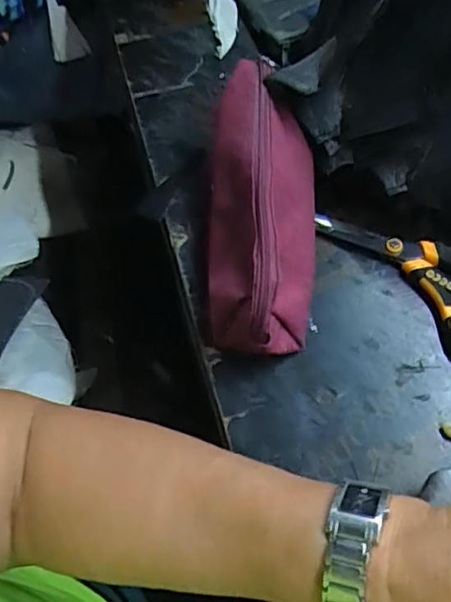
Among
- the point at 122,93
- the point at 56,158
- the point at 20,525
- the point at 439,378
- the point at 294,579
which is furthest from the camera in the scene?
the point at 56,158

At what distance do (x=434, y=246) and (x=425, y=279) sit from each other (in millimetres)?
28

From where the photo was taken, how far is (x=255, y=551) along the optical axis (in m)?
0.248

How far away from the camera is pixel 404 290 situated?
0.405 metres

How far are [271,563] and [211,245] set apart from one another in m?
0.216

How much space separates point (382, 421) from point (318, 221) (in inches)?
6.05

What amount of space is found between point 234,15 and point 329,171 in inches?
9.56

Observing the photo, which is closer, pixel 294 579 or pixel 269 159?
pixel 294 579

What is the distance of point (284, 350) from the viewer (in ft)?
1.246

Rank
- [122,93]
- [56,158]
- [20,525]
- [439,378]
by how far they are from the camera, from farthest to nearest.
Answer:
[56,158] → [122,93] → [439,378] → [20,525]

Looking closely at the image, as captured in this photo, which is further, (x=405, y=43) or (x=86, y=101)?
(x=86, y=101)

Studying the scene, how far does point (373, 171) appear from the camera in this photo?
402 mm

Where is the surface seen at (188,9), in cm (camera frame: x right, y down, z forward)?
(-3.7, -28.9, 59.1)

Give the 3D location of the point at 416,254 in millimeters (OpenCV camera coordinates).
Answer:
(134, -33, 409)

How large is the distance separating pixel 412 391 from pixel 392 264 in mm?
93

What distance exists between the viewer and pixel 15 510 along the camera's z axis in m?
0.290

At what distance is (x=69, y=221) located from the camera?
0.761 metres

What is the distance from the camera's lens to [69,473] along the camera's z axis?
28.0cm

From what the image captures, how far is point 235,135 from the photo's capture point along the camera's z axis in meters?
0.403

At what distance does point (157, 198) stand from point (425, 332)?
0.742 ft

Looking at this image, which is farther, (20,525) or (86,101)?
(86,101)

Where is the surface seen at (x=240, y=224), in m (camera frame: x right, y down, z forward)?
(0.010, -0.049, 0.383)

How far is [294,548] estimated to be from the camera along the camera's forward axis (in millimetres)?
239
